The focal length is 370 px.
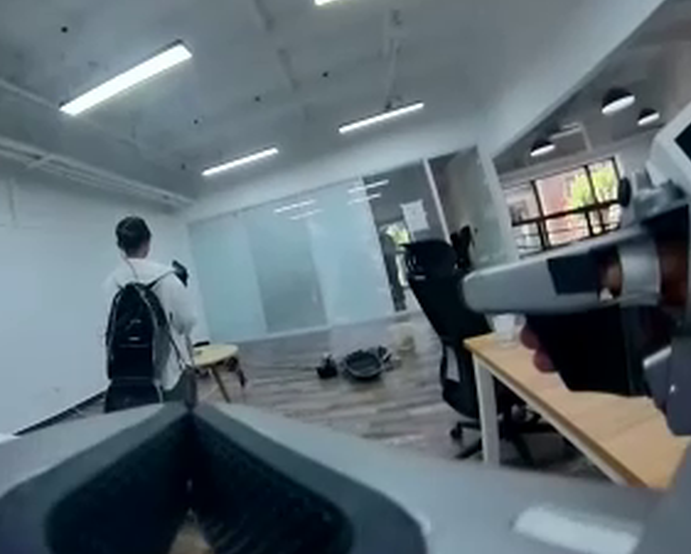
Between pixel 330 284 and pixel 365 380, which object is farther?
pixel 330 284

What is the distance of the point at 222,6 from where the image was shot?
258.5cm

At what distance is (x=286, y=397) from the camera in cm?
308.7

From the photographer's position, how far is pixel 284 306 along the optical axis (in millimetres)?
5399

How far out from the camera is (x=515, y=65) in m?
4.77

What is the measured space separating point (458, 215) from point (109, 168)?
16.448 ft

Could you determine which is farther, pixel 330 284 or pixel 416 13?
pixel 330 284

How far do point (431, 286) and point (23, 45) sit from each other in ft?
11.32

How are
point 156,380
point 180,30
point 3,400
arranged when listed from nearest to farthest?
point 156,380, point 3,400, point 180,30

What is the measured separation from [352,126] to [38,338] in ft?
14.79

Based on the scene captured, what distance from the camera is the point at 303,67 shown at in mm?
4187

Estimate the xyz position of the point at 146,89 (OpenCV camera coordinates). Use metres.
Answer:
(-2.054, -2.083, 3.329)

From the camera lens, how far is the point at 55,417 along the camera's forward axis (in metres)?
2.68

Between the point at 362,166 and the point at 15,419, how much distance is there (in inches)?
208.70

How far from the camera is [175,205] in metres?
5.27

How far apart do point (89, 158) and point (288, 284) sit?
10.582 feet

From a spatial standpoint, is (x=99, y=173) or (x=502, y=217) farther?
(x=502, y=217)

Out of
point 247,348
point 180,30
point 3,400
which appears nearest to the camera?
point 3,400

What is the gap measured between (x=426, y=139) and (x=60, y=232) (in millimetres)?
5201

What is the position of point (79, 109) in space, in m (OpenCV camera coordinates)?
(-1.908, -1.274, 2.098)

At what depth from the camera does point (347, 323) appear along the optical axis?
5.47m

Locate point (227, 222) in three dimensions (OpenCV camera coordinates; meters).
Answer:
(-1.721, -0.803, 5.340)

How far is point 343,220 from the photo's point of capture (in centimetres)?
549.4
